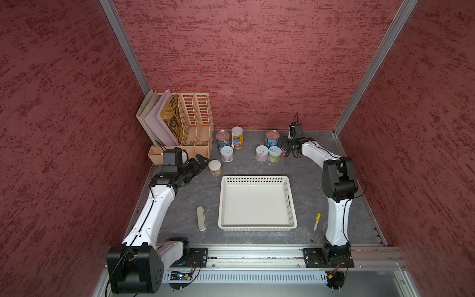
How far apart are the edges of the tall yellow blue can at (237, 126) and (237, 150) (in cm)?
15.2
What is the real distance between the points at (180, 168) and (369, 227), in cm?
90.2
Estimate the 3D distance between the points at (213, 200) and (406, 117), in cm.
93.5
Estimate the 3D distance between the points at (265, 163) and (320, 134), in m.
0.465
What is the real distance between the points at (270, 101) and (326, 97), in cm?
33.4
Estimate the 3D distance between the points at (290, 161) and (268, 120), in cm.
31.5
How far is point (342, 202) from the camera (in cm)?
59.4
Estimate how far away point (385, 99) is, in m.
0.851
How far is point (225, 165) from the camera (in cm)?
105.5
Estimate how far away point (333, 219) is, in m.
0.623
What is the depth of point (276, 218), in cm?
86.0
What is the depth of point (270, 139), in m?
1.046
